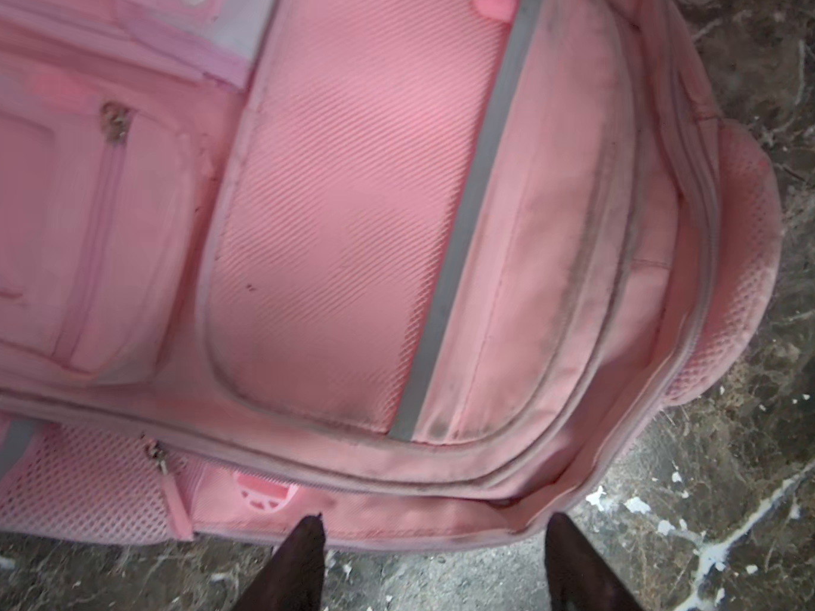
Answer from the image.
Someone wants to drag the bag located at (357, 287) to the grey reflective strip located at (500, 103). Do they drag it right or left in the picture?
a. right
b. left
a.
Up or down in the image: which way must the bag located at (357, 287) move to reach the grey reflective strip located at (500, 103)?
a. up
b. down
a.
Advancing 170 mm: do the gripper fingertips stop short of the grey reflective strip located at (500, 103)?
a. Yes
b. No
b.
